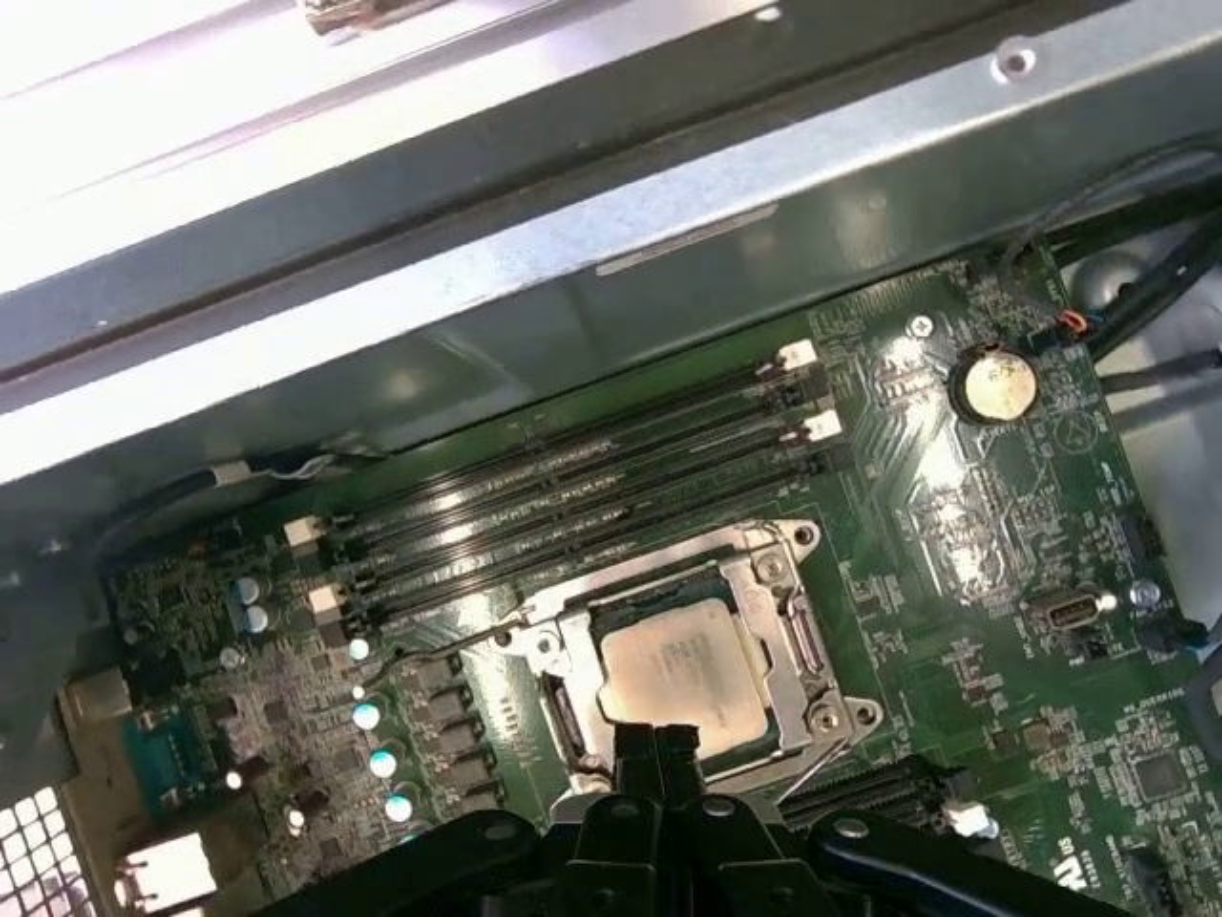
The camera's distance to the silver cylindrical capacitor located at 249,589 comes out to 22.3 cm.
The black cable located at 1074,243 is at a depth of 23.3 cm.
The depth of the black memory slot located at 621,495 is 22.4 cm.
